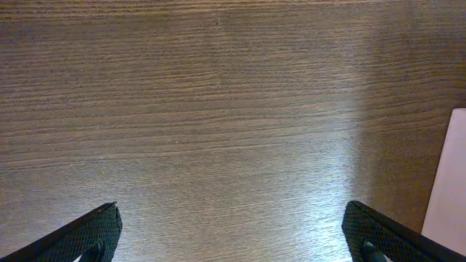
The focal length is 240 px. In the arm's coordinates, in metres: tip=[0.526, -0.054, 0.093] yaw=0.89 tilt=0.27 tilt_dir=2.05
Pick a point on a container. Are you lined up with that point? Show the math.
Container: pixel (448, 181)
Going straight down, the gripper lands at: (219, 147)
Error right in the image ≈ 0.200 m
Error up in the image ≈ -0.032 m
Image right, in the arm's axes = (cos(yaw), sin(yaw)) = (cos(0.89), sin(0.89)) = (0.629, 0.777)
Image up, in the arm's axes = (-sin(yaw), cos(yaw)) = (-0.777, 0.629)
Move = error right · image right + error up · image up = 0.200 · (0.629, 0.777) + (-0.032) · (-0.777, 0.629) = (0.151, 0.135) m
Target = tip + move = (0.526, -0.054) + (0.151, 0.135) = (0.677, 0.081) m
Distance to move = √(0.151² + 0.135²) = 0.203 m
Lined up (within 0.02 m)? 0.203 ≥ 0.02, so no
